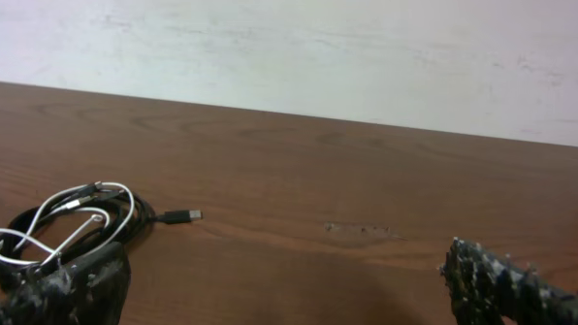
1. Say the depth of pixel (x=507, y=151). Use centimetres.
roughly 54.1 cm
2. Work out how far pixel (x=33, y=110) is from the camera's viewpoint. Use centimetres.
roughly 56.3 cm
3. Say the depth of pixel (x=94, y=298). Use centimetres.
roughly 7.6 cm
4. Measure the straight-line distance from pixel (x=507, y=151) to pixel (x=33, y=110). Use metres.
roughly 0.849 m
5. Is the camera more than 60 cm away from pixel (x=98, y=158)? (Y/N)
N
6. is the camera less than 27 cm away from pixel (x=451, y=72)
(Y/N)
N
